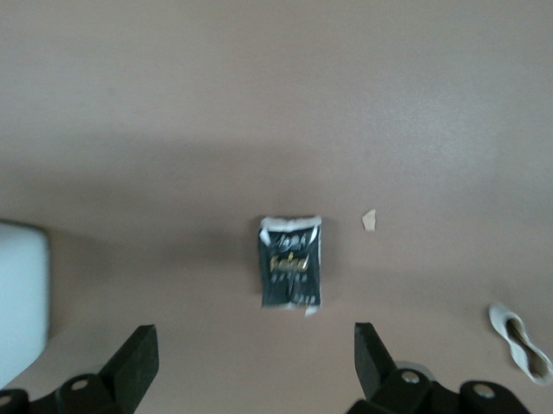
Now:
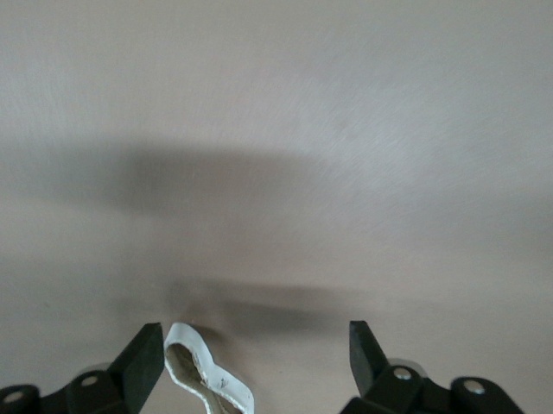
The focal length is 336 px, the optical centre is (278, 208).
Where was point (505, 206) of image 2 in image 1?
out of view
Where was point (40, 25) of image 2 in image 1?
[444, 128]
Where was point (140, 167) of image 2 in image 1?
[490, 207]
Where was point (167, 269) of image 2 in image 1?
[497, 267]
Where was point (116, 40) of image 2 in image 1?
[488, 134]
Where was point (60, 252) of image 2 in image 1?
[432, 256]
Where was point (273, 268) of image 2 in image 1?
out of view
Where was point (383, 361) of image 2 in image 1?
on the gripper
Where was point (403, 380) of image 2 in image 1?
on the gripper
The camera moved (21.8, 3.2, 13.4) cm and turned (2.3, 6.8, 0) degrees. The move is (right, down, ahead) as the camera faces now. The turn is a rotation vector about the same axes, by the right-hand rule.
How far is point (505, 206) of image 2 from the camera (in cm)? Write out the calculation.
Same point in image 1: out of view, so can't triangulate
Estimated depth ≈ 17.7 cm
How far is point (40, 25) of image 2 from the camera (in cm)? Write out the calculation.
Same point in image 1: (444, 128)
Lens distortion: small
With the camera's turn undone = (444, 128) rotated by (-2.3, -6.8, 0) degrees = (396, 146)
Parallax in x = 396 - 40 = 356 px
Pixels from centre = 396 - 278 = 118 px
Depth = (focal length · move right - pixels from centre · move ahead) / parallax = (336 · 21.8 - 118 · 13.4) / 356 = (7324.8 - 1581.2) / 356 = 5743.6 / 356 = 16.1 cm
